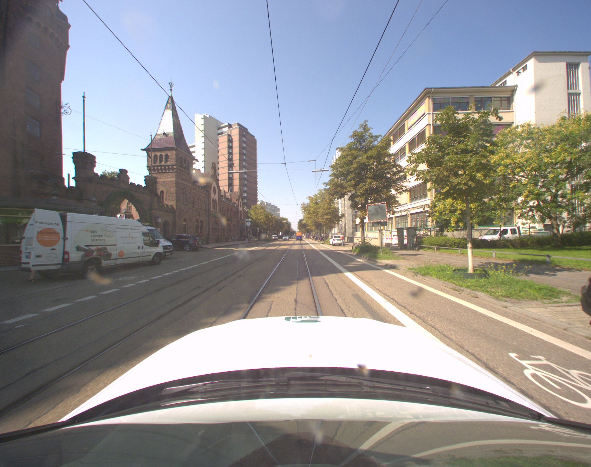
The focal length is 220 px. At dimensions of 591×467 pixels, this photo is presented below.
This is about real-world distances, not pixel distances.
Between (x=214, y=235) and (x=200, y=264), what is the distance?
87.2ft

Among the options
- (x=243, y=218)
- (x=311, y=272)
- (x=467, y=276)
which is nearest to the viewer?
(x=467, y=276)

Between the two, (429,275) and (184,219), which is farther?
(184,219)

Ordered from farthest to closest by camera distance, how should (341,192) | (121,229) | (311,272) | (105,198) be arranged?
(105,198), (341,192), (121,229), (311,272)

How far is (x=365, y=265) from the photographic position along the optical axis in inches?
429

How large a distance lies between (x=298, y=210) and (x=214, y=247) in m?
30.0

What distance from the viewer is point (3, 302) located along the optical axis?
5.81 metres

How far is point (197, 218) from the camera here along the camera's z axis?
105 ft

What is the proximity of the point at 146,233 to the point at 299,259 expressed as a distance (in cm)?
853

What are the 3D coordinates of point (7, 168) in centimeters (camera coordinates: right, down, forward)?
(-1622, -349, 1228)

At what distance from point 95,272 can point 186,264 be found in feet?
13.6

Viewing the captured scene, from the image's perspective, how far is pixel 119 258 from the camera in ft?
33.9

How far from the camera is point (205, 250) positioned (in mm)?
24193

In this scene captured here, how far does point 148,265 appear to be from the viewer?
1269 centimetres

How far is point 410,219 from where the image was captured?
3657cm

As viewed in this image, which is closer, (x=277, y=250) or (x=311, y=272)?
(x=311, y=272)

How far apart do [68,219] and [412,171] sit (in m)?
14.0

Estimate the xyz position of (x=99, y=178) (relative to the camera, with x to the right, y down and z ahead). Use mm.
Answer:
(-16351, -4365, 18113)

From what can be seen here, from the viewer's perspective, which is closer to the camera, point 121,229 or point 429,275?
point 429,275

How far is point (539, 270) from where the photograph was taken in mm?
7931

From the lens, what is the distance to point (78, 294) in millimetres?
6298

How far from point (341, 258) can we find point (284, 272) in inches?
251

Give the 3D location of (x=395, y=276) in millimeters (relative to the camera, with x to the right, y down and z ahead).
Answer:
(3442, 1563, 7940)
